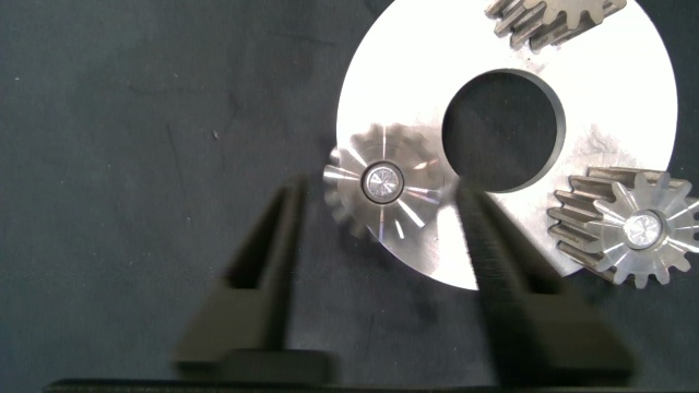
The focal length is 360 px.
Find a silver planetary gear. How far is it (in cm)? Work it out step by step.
Pixel: (384, 175)
Opposite edges: (327, 183), (443, 183)
Size in pixels = 443 - 327 = 116 px
True size ≈ 4.3 cm
Distance = focal length · true size / size in pixels = 360 · 4.3 / 116 = 13.3 cm
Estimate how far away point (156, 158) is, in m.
0.160
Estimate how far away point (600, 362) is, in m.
0.064
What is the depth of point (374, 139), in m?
0.125
